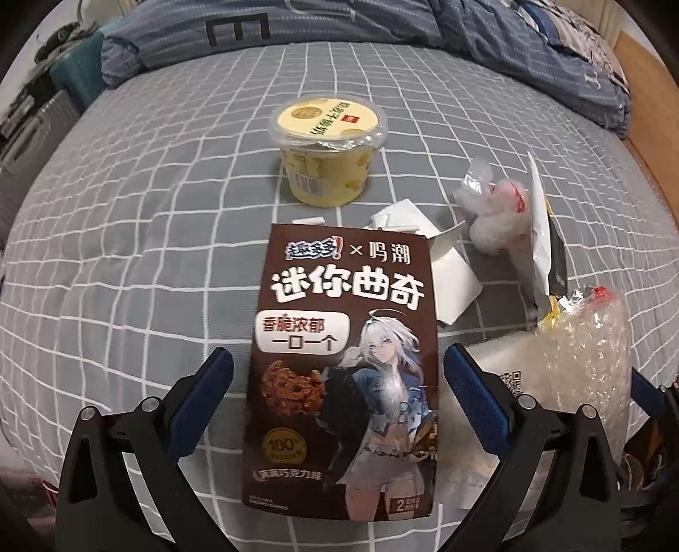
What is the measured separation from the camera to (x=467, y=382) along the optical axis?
0.085 m

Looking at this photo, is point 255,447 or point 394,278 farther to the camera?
point 394,278

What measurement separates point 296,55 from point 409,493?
631 mm

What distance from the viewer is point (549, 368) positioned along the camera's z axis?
10.2 centimetres

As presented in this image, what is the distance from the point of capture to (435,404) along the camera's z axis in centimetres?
10.2

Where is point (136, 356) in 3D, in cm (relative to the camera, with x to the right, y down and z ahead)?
(-14.4, 5.5, 14.1)

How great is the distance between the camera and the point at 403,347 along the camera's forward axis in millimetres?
112

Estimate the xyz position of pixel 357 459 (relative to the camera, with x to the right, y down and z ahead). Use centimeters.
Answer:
(0.9, 7.6, 9.1)

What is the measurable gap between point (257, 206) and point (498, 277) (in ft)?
0.675

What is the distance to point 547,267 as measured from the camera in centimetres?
9.6

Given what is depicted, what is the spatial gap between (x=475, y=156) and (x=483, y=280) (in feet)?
0.537

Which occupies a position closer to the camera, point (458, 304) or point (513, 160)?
point (458, 304)

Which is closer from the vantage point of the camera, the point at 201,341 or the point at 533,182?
the point at 533,182

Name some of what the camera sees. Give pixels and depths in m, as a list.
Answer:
- grey checked bed sheet [127,254]: 0.184 m
- brown cookie box [343,352]: 0.110 m
- yellow lidded cup [329,140]: 0.146 m

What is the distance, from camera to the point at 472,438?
10.9 cm

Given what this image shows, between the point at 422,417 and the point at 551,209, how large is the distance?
0.285 meters

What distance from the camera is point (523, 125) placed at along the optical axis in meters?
0.316

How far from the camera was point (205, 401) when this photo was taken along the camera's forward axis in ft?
0.262
